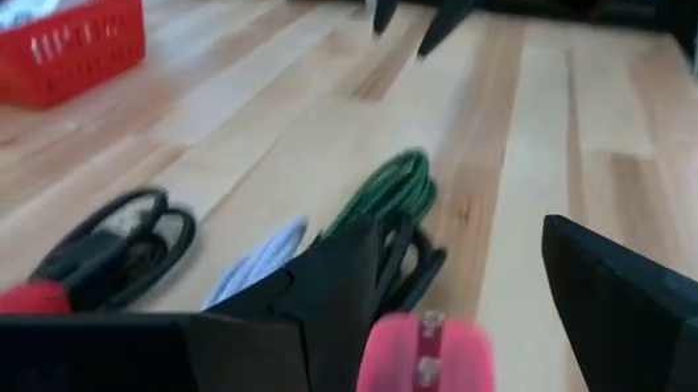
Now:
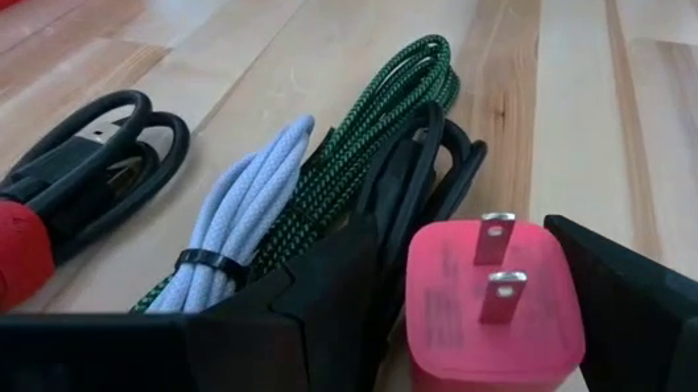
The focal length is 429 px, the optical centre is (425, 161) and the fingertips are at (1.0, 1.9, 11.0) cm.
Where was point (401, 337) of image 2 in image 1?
out of view
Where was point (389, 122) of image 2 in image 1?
[374, 221]
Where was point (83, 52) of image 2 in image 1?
[117, 146]
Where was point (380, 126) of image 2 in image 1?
[366, 223]
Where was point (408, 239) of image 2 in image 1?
[371, 325]
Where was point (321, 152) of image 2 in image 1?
[311, 247]
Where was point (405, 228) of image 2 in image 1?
[374, 313]
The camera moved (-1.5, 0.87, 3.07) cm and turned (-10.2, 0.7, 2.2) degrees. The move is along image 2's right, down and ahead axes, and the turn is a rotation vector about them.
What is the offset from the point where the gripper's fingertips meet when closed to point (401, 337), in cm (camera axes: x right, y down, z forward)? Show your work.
Same point in image 1: out of view, so can't triangulate
Depth: about 11.5 cm
Right of the camera = (x - centre x) * depth / focal length = (401 - 425) * 11.5 / 429 = -0.6 cm
Down from the camera = (y - centre y) * depth / focal length = (337 - 161) * 11.5 / 429 = 4.7 cm
Offset = (right, down, depth) - fingertips = (-0.6, 4.7, 11.5) - (1.0, 1.9, 11.0) = (-1.6, 2.8, 0.5) cm
Between the fingers? no
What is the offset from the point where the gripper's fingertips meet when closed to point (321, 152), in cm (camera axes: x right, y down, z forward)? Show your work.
Same point in image 1: (311, 247)
Lens distortion: small
With the camera's turn undone = (311, 247) rotated by (10.2, -0.7, -2.2) degrees = (310, 174)
Disparity in y = 174 - 152 = 22 px
Pixels from centre = 174 - 161 = 13 px
Depth = (focal length * move down - pixels from centre * move ahead) / disparity = (429 * 0.87 - 13 * 3.07) / 22 = (373.23 - 39.91) / 22 = 333.32 / 22 = 15.2 cm
Right of the camera = (x - centre x) * depth / focal length = (321 - 425) * 15.2 / 429 = -3.7 cm
Down from the camera = (y - centre y) * depth / focal length = (152 - 161) * 15.2 / 429 = -0.3 cm
Offset = (right, down, depth) - fingertips = (-3.7, -0.3, 15.2) - (1.0, 1.9, 11.0) = (-4.7, -2.2, 4.2) cm
Between the fingers? no
